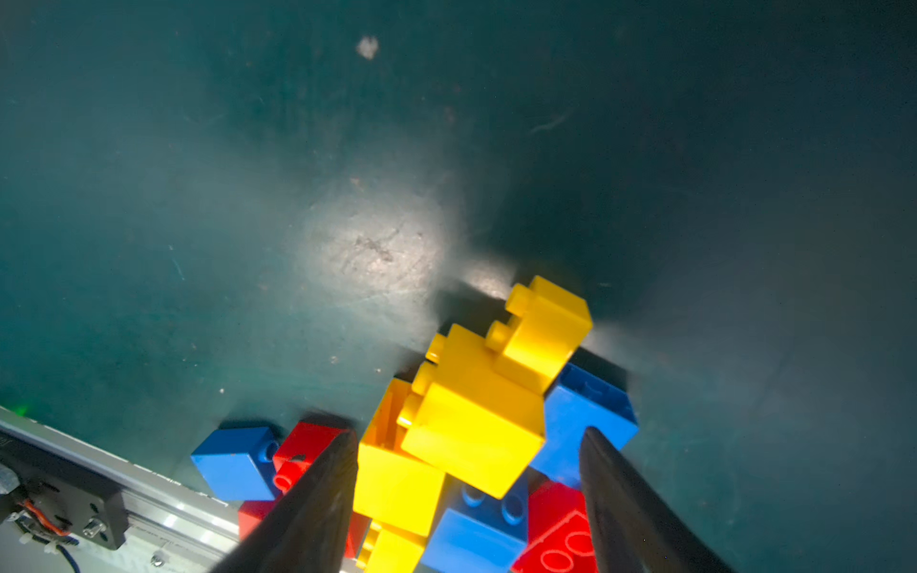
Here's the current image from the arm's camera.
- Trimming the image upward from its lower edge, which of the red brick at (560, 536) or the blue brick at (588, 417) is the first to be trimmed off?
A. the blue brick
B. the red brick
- B.
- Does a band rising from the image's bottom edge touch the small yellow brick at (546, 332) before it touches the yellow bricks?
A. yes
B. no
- B.
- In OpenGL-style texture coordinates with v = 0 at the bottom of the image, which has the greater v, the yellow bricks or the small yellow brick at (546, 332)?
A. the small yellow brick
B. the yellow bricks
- A.
